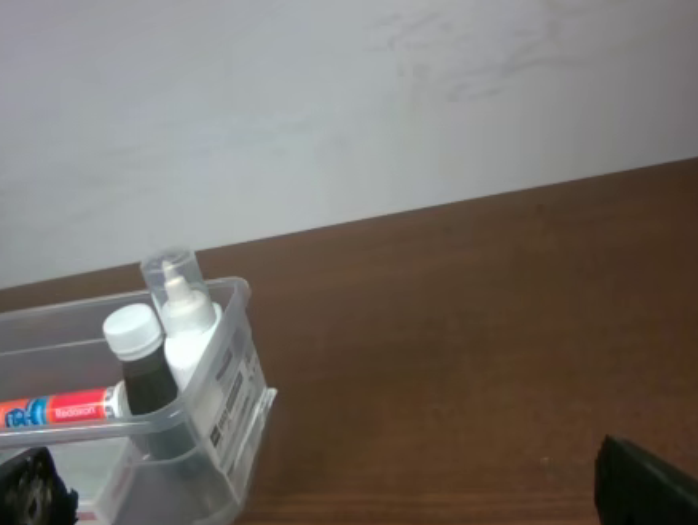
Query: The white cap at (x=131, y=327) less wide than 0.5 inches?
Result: no
